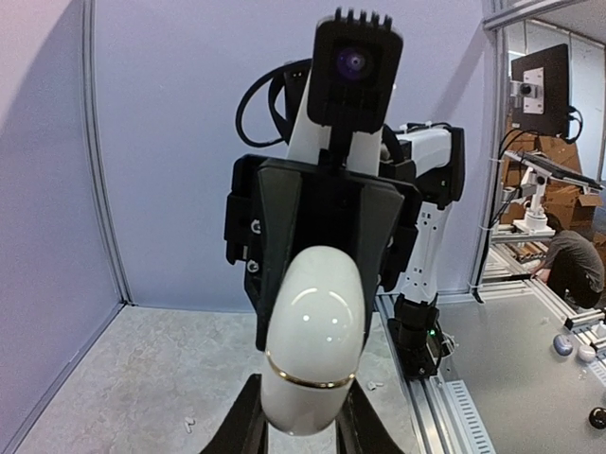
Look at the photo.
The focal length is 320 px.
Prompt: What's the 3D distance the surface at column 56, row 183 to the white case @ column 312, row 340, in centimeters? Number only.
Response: 77.9

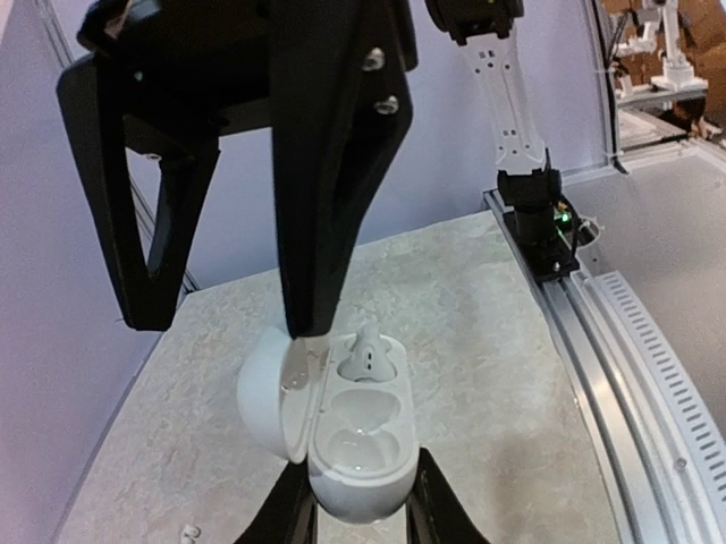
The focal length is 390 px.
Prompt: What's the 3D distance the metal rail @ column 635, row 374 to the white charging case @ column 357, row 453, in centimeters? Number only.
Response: 38.6

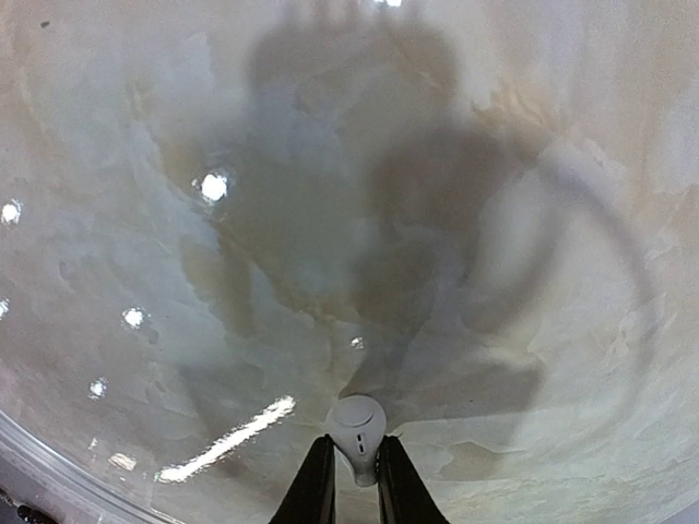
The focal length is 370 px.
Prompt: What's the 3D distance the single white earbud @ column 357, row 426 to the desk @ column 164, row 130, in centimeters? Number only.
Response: 8.0

